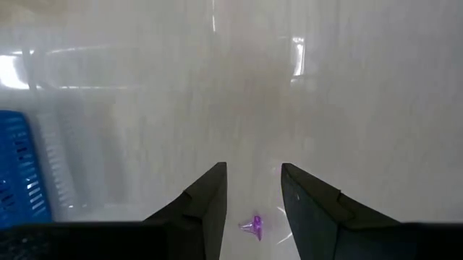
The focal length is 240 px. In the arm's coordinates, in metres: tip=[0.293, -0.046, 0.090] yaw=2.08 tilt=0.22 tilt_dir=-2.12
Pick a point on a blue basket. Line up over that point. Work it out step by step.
Blue basket: pixel (24, 206)
Where the gripper would land: (257, 136)
Gap right in the picture ≈ -0.219 m
Gap up in the picture ≈ -0.067 m
Picture right, in the arm's axes = (cos(yaw), sin(yaw)) = (cos(2.08), sin(2.08)) = (-0.487, 0.873)
Picture up, in the arm's axes = (-sin(yaw), cos(yaw)) = (-0.873, -0.487)
Move = gap right × picture right + gap up × picture up = -0.219 × (-0.487, 0.873) + (-0.067) × (-0.873, -0.487) = (0.165, -0.159) m
Goal = tip + move = (0.293, -0.046) + (0.165, -0.159) = (0.458, -0.205) m
Length of the move = √(0.165² + (-0.159)²) = 0.229 m
Lined up to begin with (within 0.02 m)? 0.229 ≥ 0.02, so no
